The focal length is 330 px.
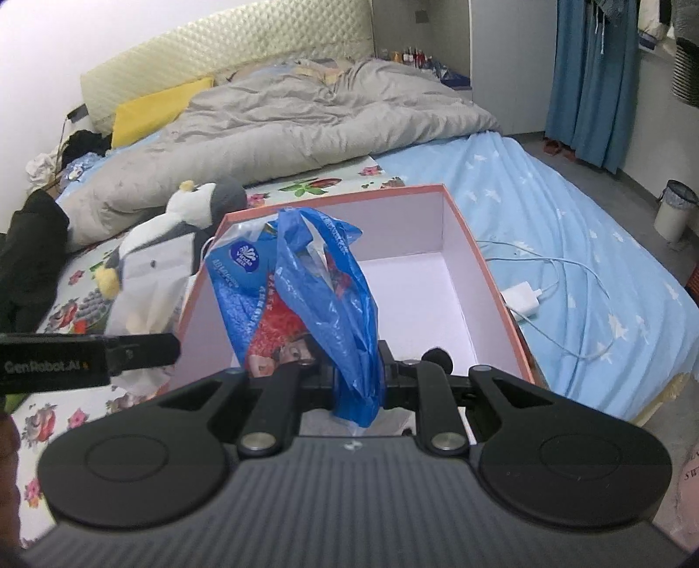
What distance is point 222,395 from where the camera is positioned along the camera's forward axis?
0.073m

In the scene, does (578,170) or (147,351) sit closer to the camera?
(147,351)

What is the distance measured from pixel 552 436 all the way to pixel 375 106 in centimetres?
89.1

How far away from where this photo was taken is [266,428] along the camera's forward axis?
61mm

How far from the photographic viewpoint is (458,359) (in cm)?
35.3

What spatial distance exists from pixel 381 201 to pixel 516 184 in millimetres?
362

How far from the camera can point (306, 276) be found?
5.04 inches

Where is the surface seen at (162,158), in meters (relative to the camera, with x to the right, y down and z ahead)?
(-0.504, -0.292, 0.708)

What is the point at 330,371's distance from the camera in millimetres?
100

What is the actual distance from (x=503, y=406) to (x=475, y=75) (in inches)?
77.90

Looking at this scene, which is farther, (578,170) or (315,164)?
(578,170)

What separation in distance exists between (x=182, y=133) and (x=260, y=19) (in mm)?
1071

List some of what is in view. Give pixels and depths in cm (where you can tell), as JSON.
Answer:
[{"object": "blue plastic tissue pack", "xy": [305, 289], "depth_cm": 12.6}, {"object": "grey duvet", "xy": [283, 119]}, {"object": "bin", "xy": [673, 210]}]

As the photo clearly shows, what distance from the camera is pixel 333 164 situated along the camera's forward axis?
729 millimetres

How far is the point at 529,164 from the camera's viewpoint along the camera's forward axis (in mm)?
653

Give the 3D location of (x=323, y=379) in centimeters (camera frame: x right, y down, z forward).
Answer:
(-0.9, 3.3, 9.4)

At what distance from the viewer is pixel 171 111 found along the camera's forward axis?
4.487 ft

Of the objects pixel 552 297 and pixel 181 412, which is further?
pixel 552 297
